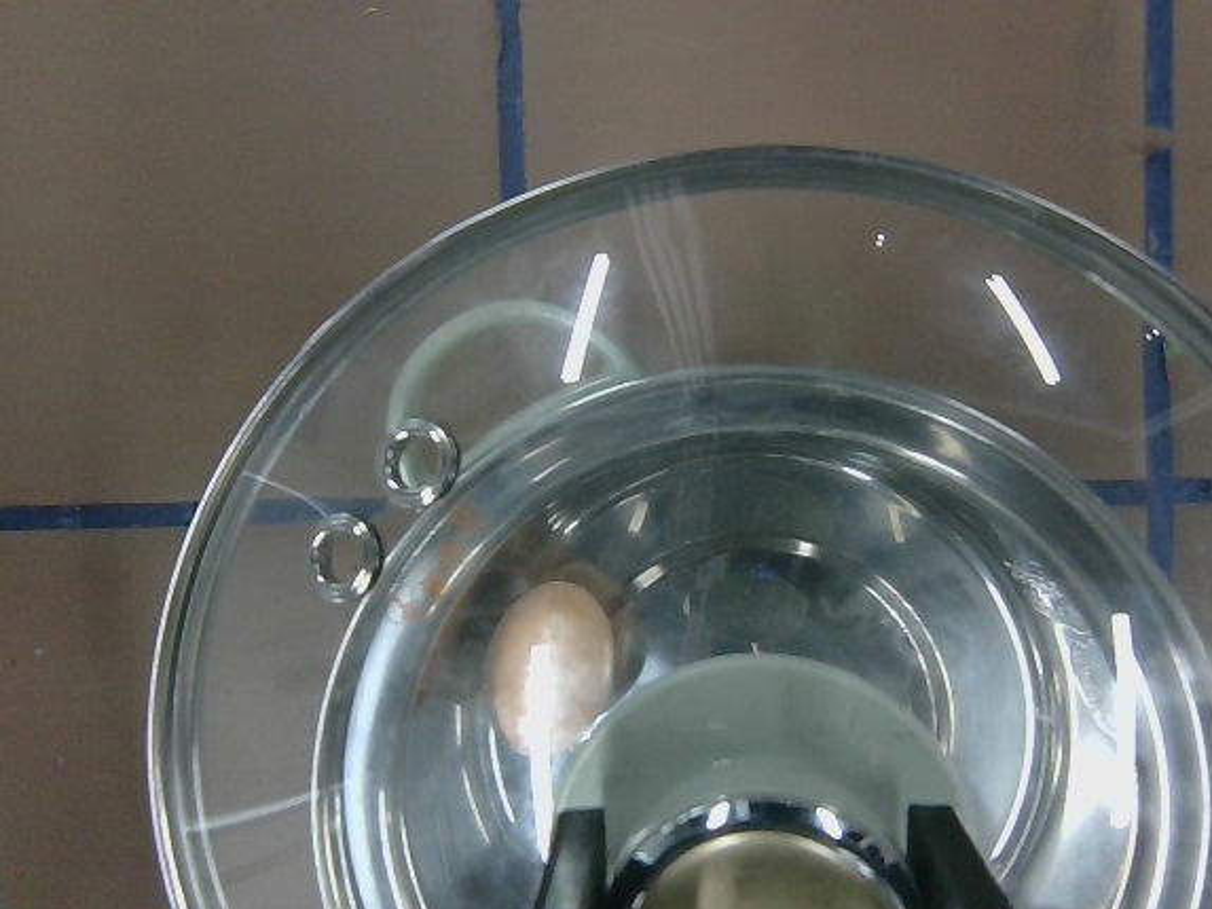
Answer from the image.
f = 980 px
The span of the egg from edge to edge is 0.036 m.
